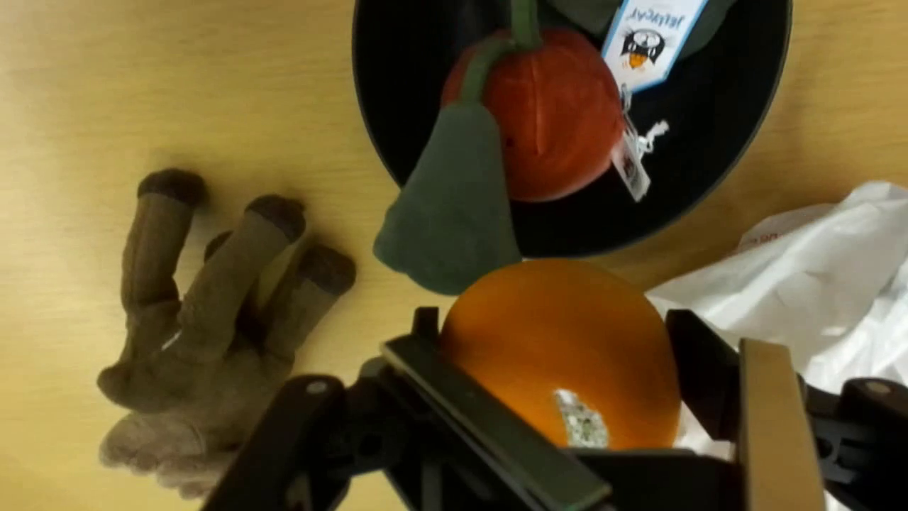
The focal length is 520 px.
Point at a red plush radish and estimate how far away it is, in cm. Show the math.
Position in the image: (560, 135)
Edges: (410, 276), (587, 42)
Apparent size = sqrt((587 - 410)^2 + (276 - 42)^2) = 293 px
Real size: about 12.4 cm
Distance = focal length * real size / apparent size = 520 * 12.4 / 293 = 22.0 cm
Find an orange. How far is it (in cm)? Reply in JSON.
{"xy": [560, 333], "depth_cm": 13.1}
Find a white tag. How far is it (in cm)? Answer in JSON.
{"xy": [649, 42], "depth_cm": 25.5}
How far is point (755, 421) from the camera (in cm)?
9.5
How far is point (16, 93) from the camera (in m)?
0.287
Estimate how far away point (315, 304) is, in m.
0.306
